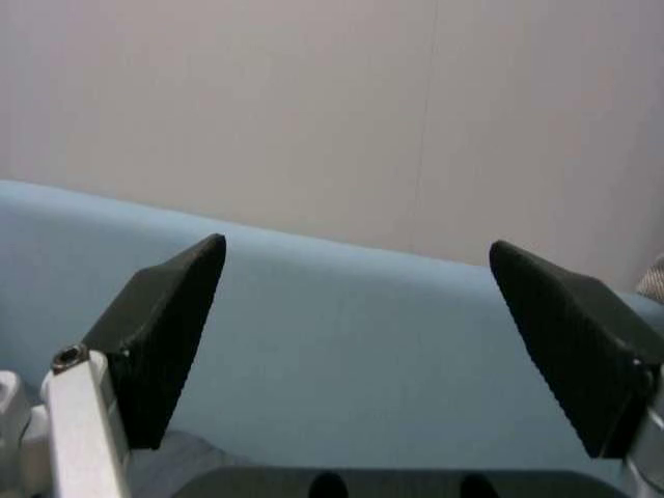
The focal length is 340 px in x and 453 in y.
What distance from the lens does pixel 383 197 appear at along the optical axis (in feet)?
1.495

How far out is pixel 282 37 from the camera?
1.544 feet

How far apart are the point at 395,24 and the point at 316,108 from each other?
5.21 inches

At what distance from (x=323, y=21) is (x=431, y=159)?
0.670ft

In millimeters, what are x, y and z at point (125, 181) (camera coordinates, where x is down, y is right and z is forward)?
(-82, -320, 524)

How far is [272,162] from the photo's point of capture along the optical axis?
18.94 inches

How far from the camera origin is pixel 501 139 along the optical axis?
0.427 meters

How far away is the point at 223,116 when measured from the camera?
49.2 centimetres

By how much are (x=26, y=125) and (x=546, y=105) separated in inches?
31.02

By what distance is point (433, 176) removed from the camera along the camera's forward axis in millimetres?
444

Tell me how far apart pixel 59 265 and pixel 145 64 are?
0.821 ft

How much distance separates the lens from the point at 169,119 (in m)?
0.507

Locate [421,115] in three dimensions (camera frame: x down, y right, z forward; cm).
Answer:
(-13.4, 12.2, 44.3)

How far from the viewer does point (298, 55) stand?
0.469 m

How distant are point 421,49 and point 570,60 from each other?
0.179 metres

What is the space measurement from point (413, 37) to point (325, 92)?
0.419ft

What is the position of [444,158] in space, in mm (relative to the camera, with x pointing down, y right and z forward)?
(-91, 152, 441)

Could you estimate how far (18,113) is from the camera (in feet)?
1.836
